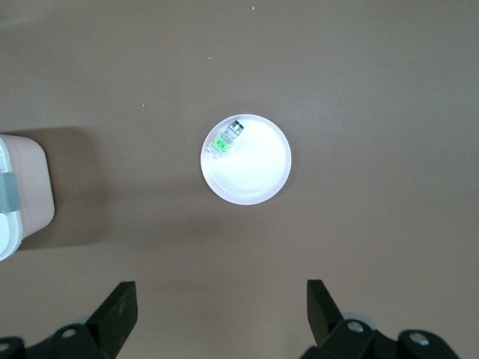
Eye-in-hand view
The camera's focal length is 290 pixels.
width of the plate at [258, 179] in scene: 0.187 metres.
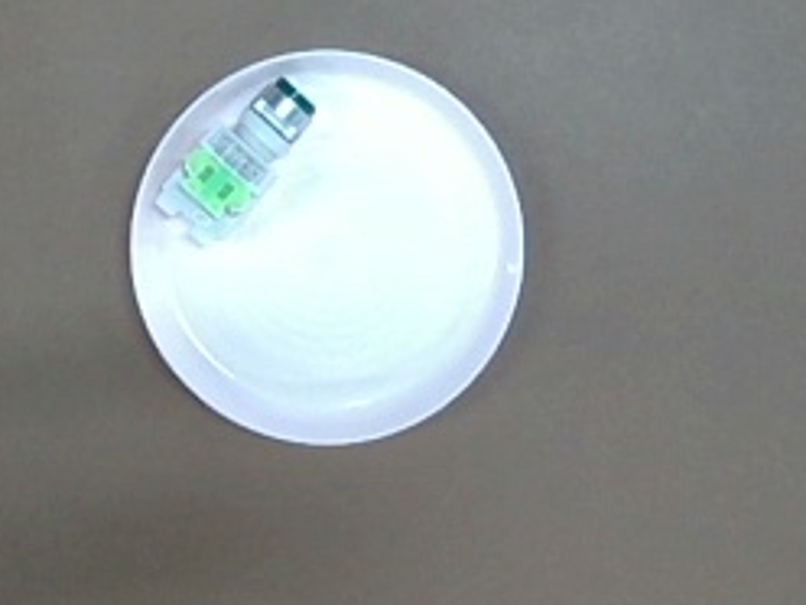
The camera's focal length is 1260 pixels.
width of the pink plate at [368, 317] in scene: 0.186 metres.
